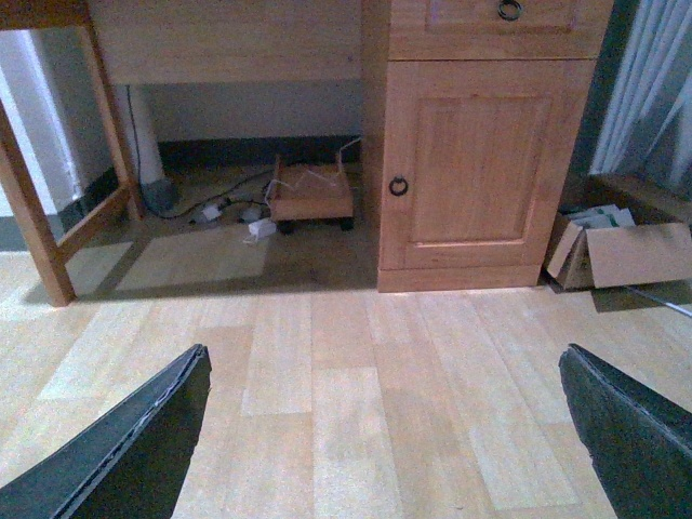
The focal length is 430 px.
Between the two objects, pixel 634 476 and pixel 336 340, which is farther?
pixel 336 340

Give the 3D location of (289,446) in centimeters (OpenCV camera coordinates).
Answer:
(-9.4, 29.8, 70.4)

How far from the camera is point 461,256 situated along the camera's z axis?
104.7cm

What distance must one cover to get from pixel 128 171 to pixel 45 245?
0.492 m

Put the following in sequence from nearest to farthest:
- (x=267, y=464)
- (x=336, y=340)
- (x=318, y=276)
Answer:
(x=267, y=464), (x=336, y=340), (x=318, y=276)

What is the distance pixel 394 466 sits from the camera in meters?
0.671

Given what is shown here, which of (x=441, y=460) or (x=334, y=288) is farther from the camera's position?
(x=334, y=288)

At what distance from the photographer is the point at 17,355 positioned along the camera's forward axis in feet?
2.910

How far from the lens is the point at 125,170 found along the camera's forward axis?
1379 millimetres

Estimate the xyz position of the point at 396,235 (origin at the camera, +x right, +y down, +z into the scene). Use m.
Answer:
(0.117, -0.069, 1.012)

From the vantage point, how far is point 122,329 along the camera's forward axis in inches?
37.64

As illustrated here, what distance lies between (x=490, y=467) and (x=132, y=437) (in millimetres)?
714

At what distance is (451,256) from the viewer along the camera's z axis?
1.045m

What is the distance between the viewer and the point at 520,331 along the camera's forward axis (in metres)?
0.941

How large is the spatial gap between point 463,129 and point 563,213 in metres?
0.439

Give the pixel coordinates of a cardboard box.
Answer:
(622, 251)

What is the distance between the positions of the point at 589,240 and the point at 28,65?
56.93 inches

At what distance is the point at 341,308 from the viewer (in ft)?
3.330
